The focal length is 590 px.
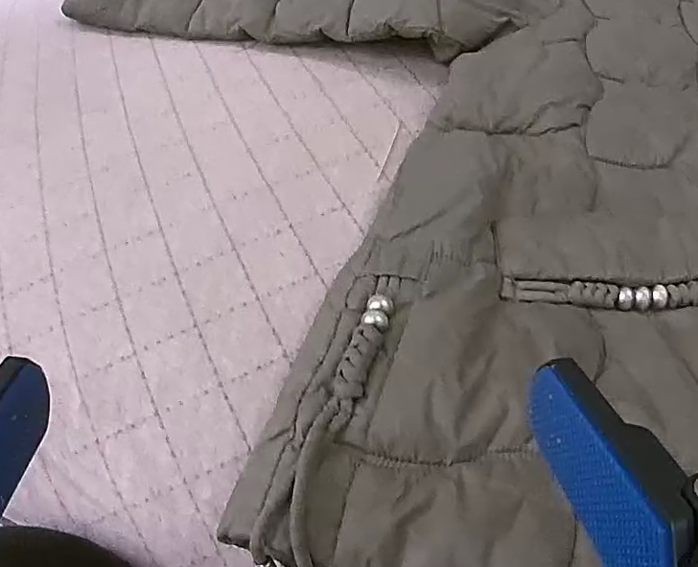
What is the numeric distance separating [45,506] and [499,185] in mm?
277

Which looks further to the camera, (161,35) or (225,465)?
(161,35)

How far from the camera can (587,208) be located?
293 millimetres

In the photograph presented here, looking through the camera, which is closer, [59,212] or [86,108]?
[59,212]

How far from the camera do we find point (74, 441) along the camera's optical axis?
25.7 cm

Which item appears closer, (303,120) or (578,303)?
(578,303)

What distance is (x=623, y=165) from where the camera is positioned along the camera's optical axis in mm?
314

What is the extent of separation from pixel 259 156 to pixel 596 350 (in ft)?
0.77

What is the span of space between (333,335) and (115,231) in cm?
16.2

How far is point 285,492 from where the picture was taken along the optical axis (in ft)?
0.70

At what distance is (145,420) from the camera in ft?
0.87

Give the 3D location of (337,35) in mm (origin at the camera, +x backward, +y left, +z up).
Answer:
(-404, 6, 180)

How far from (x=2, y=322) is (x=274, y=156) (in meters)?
0.20

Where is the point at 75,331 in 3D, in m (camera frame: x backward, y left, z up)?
(-0.296, 0.147, -0.030)

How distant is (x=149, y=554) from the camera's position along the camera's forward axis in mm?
235

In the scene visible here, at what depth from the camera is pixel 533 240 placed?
0.922 feet

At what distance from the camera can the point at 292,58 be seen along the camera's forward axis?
42.7 cm

